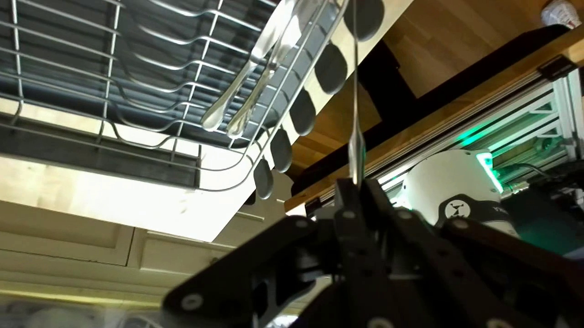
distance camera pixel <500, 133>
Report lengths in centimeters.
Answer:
About 60.4 centimeters from the camera.
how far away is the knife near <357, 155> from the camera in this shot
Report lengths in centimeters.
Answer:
I'd say 16.9 centimeters.
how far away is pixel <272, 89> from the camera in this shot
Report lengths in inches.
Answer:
Close to 16.4 inches.
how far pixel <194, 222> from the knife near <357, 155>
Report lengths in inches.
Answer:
Just about 22.9 inches.
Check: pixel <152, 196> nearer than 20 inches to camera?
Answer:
nope
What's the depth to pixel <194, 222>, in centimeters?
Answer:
Somewhere near 68.5 centimeters.
